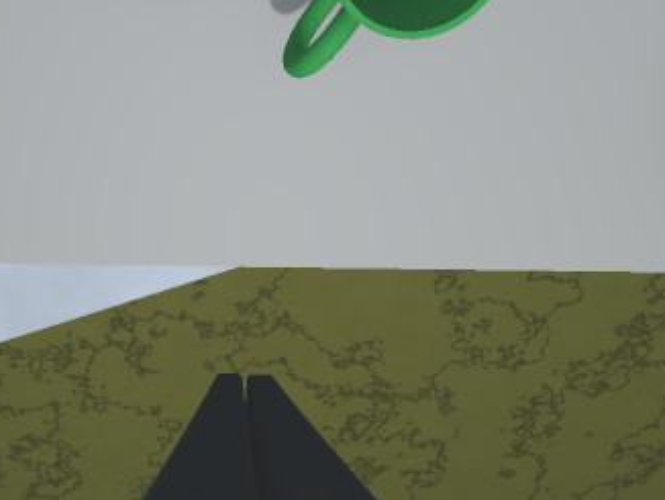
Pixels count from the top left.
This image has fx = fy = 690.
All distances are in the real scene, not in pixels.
What's the straight distance from pixel column 390, row 52 over to pixel column 635, row 43?
4.8 inches
What's the z-distance of pixel column 390, row 52 from the camera?
13.7 inches
Can you tell if pixel column 433, row 168 is more than 30 inches away from the camera?
no
Need depth of pixel column 635, row 43 from the camera.
14.5 inches
Pixel column 231, row 131 is how far from the camera?
13.9 inches
Please determine how far apart pixel column 433, row 168 and pixel column 231, row 131 are.
4.4 inches
